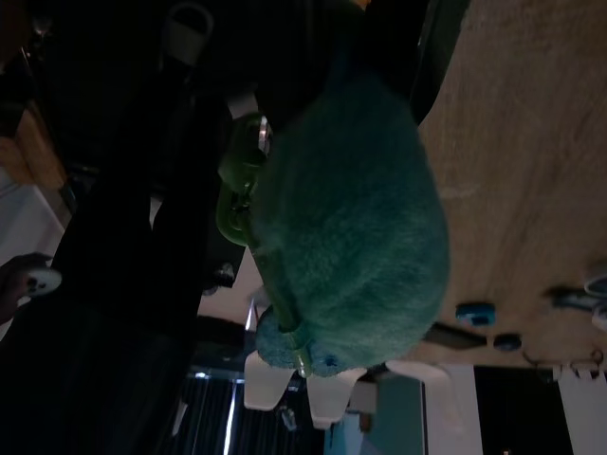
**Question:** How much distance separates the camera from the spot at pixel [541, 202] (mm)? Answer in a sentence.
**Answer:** From the viewpoint of this photo, the spot at pixel [541, 202] is 368mm away.

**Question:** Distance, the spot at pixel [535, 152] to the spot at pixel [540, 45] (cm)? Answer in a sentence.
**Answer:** The distance of the spot at pixel [535, 152] from the spot at pixel [540, 45] is about 10.7cm.

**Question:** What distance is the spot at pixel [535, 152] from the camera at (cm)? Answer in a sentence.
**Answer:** In camera coordinates, the spot at pixel [535, 152] has a depth of 31.1cm.

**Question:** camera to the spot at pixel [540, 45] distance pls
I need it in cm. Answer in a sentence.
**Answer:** The distance between the lens and the spot at pixel [540, 45] is 22.7cm.

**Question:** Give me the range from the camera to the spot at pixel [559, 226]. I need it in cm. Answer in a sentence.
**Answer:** From where the picture was taken, the spot at pixel [559, 226] is about 40.0cm away.

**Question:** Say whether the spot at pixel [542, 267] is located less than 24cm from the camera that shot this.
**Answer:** no

